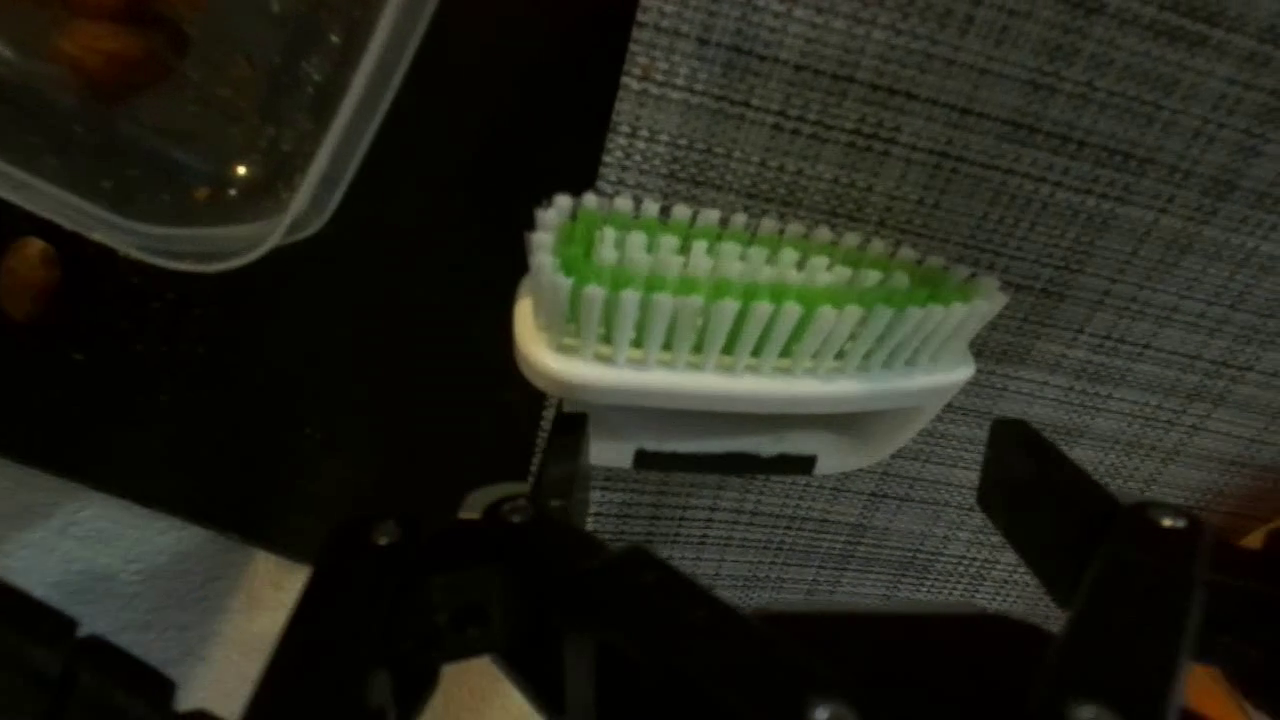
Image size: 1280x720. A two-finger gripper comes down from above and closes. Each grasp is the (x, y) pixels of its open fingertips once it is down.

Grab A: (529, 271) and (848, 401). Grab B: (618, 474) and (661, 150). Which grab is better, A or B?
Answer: B

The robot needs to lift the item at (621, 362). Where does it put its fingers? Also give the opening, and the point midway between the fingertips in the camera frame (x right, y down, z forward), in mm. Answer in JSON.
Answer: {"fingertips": [[695, 480], [782, 166]], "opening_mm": 88, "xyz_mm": [21, -5, 177]}

